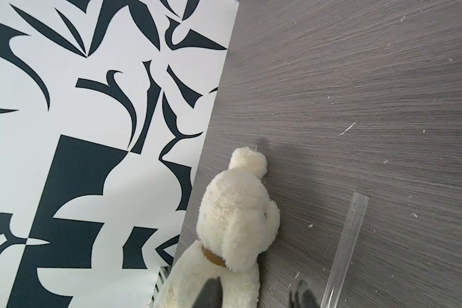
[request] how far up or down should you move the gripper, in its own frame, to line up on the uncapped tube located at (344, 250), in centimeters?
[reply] 12.6cm down
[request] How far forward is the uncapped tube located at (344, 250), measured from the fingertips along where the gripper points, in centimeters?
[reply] 13.3cm
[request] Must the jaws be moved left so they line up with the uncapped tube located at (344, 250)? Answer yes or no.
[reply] No
